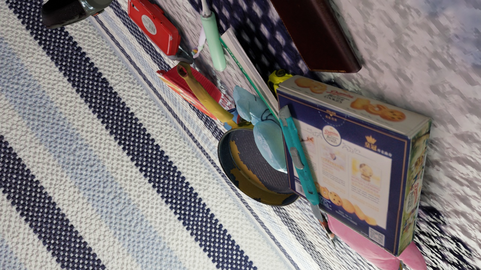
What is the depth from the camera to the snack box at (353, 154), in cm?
42.9
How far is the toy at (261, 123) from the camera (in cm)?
55.7
